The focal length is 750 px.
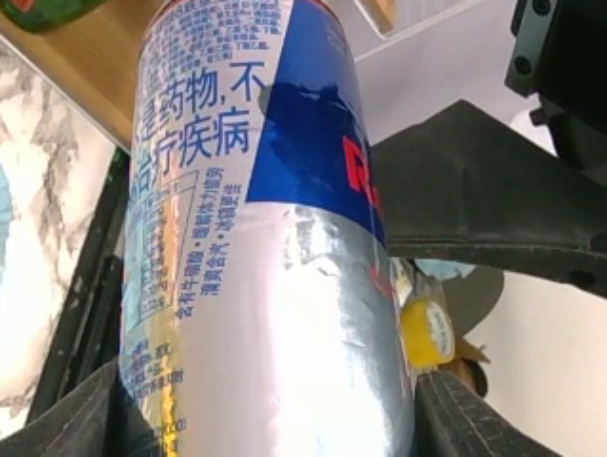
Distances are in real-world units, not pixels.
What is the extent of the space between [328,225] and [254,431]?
4.0 cm

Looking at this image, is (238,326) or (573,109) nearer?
(238,326)

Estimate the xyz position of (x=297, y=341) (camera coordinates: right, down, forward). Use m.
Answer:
(-0.001, 0.017, 0.111)

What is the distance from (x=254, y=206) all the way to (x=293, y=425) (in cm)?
3.9

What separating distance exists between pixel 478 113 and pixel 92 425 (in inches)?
5.92

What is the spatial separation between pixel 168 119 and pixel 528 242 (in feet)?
0.32

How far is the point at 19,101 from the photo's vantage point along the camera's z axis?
573mm

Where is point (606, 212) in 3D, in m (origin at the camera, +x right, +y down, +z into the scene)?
(0.080, -0.004, 0.195)

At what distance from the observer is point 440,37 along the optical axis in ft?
2.15

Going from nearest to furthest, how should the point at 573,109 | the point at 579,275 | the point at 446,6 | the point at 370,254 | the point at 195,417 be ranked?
the point at 195,417
the point at 370,254
the point at 579,275
the point at 573,109
the point at 446,6

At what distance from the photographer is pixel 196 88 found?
14.6 cm

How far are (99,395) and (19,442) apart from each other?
0.02 meters

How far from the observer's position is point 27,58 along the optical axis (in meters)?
0.59

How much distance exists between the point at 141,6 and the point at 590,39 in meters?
0.59

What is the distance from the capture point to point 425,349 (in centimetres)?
98.9

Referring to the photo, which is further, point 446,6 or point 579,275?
point 446,6

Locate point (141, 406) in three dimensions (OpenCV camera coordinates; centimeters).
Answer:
(-2.5, 2.7, 11.2)

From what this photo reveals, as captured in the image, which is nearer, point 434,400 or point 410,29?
point 434,400

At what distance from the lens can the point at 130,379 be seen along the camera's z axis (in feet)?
0.39

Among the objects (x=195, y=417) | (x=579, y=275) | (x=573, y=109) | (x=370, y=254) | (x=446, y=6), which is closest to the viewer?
(x=195, y=417)

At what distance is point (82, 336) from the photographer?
54.7cm

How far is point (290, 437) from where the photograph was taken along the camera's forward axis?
4.00 inches

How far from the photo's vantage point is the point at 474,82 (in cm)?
70.3
